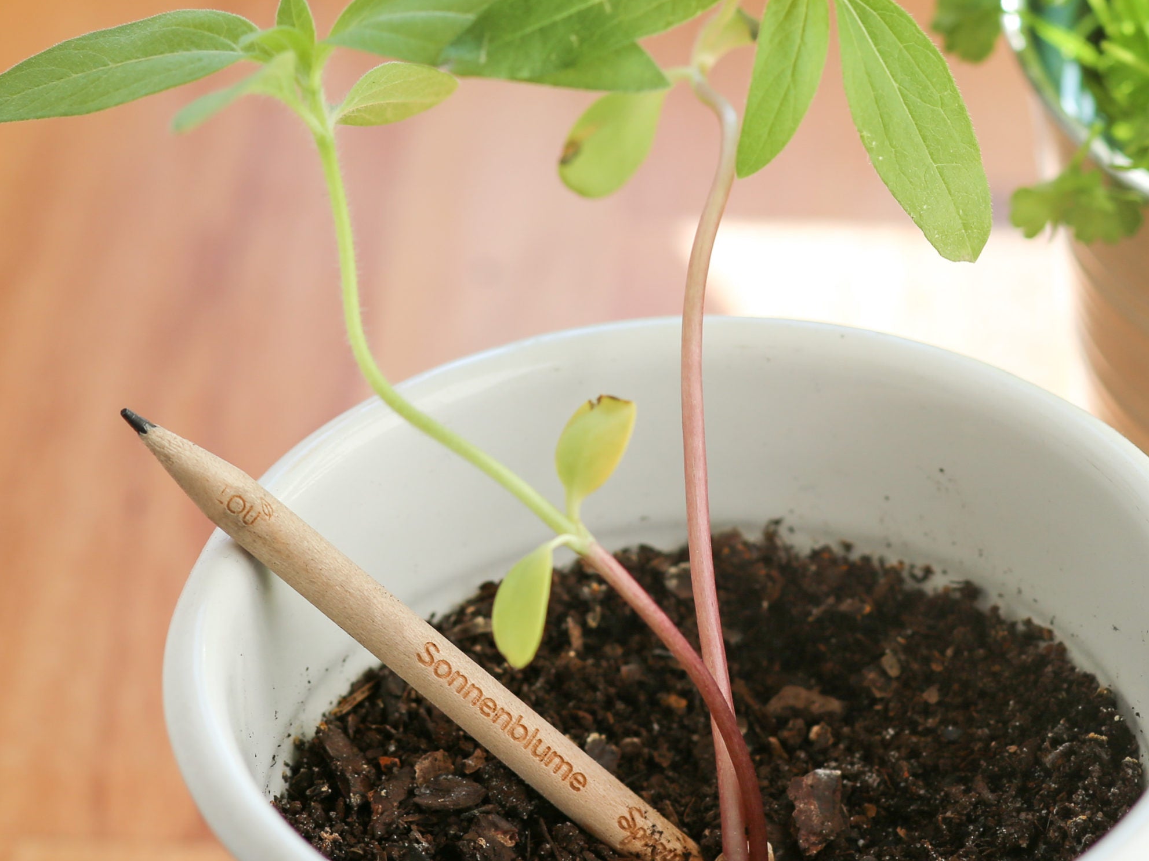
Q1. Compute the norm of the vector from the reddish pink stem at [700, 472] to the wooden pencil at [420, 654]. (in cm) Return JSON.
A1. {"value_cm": 4.1}

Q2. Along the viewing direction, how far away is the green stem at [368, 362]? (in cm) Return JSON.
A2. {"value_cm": 28.1}

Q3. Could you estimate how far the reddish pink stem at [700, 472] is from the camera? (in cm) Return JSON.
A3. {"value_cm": 30.3}

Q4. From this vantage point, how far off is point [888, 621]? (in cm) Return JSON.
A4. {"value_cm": 33.8}

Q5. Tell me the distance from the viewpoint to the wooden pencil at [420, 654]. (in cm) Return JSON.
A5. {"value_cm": 29.1}

